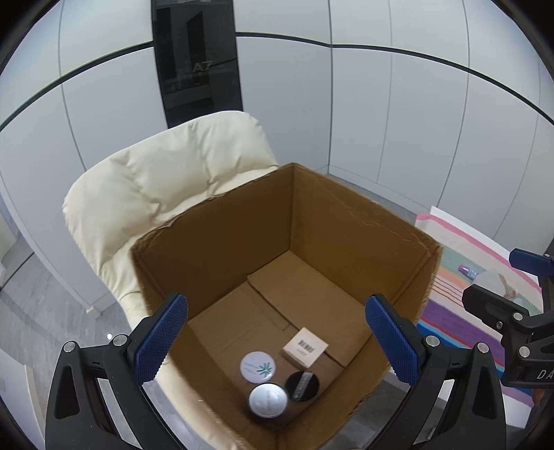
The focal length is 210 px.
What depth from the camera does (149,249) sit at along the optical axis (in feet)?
0.768

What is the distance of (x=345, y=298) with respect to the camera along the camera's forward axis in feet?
1.309

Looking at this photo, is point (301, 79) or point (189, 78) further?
point (301, 79)

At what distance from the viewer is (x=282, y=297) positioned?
39.8 cm

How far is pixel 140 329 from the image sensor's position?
0.223ft

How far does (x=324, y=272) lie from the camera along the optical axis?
434 millimetres

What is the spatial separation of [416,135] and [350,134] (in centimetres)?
47.9

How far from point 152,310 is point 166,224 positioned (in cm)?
11.4

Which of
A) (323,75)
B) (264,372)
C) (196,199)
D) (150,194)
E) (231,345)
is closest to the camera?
(264,372)

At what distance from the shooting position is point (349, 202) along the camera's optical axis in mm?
305

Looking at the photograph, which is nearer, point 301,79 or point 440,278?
point 440,278

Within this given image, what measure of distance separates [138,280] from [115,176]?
0.270 m

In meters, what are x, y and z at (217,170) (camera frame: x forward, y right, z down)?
(0.472, -0.137, -0.149)

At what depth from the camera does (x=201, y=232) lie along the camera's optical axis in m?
0.287

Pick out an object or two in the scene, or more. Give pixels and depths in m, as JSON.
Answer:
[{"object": "round silver-lidded jar", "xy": [267, 400], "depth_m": 0.218}, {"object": "cream padded armchair", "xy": [166, 180], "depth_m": 0.397}, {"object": "open brown cardboard box", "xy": [346, 222], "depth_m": 0.328}, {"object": "small pale square carton", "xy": [305, 347], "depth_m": 0.284}, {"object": "round black-lidded jar", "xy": [302, 385], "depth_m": 0.258}]

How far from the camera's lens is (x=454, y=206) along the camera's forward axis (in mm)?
959

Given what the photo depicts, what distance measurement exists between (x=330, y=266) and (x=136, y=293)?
1.226ft

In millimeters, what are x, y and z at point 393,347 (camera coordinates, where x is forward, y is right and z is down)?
(71, 50, 48)
